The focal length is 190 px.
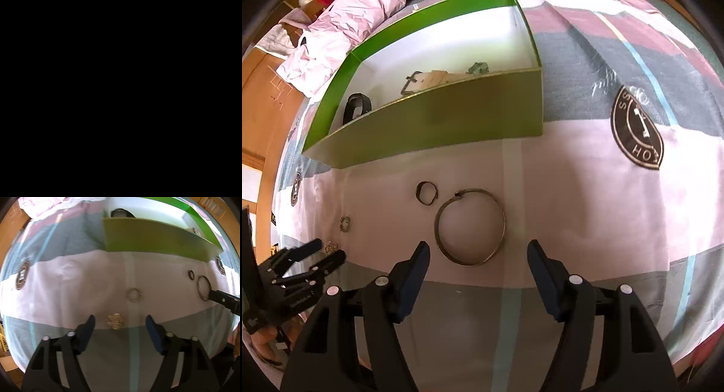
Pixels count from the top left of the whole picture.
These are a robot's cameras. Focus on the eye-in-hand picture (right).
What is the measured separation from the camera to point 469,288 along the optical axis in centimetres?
13.3

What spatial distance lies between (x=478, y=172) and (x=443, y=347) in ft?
0.533

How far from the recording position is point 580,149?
0.128 metres

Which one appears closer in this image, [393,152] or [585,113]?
[585,113]

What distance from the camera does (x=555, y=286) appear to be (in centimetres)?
7.1

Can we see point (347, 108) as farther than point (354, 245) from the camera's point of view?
Yes

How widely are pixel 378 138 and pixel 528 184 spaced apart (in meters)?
0.132

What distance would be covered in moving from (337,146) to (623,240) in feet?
0.882

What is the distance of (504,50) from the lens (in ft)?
0.556

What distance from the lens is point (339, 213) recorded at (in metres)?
0.195

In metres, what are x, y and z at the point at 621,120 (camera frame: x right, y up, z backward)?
(0.118, 0.064, -0.113)

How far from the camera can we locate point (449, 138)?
148 mm

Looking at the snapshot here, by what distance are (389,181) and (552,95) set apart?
0.593 feet

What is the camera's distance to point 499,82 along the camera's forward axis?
0.084 m

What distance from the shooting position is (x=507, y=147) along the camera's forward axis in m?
0.145

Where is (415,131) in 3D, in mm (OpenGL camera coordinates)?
(-51, 52, -133)

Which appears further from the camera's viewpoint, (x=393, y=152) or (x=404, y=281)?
(x=393, y=152)
